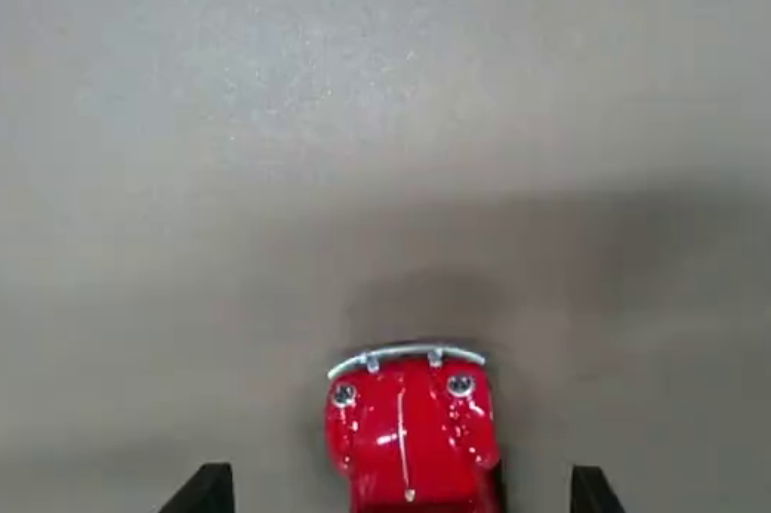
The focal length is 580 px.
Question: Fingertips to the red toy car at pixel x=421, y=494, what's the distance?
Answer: Approx. 0.013 meters.

